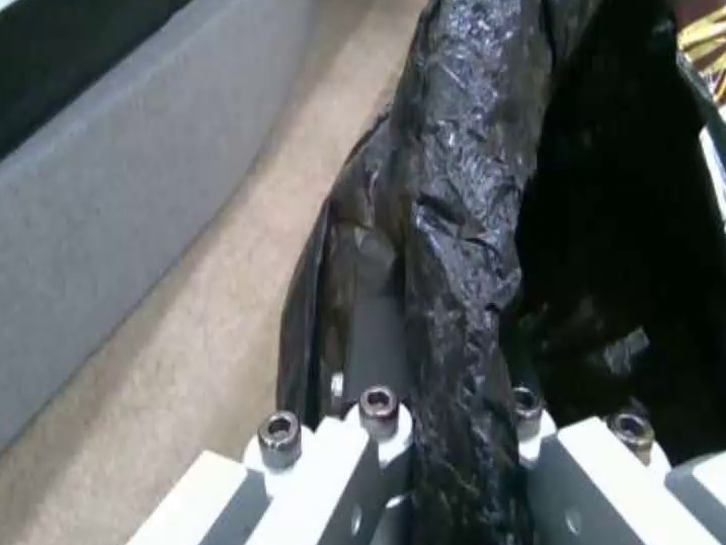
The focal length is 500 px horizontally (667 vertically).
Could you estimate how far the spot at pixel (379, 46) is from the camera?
0.951m

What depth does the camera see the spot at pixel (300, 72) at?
0.888m

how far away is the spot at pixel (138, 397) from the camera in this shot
0.481m

